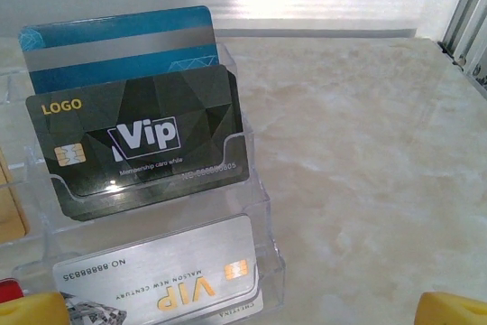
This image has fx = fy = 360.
real length of the dark card at x=114, y=137: 3.5 in
the dark card at x=114, y=137 grip opening: 2.2 in
the dark card at x=114, y=137 → the blue card at x=70, y=55 length: 1.6 in
